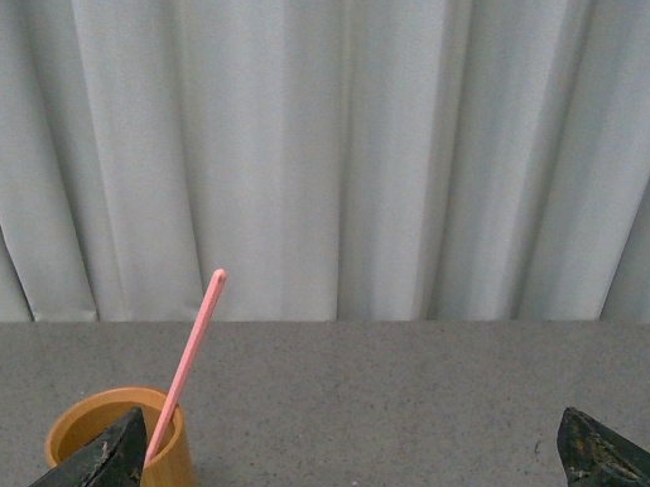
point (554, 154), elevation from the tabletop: 20.4 centimetres
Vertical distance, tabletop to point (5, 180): 19.4 centimetres
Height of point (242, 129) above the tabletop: 23.8 centimetres
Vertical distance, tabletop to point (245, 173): 19.0 centimetres
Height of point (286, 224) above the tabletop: 13.5 centimetres
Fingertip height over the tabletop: 28.1 centimetres
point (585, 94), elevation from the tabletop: 27.1 centimetres
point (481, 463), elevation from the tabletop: 0.0 centimetres
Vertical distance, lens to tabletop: 35.2 centimetres
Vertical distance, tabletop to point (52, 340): 0.0 centimetres
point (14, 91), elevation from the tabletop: 28.1 centimetres
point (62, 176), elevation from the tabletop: 18.6 centimetres
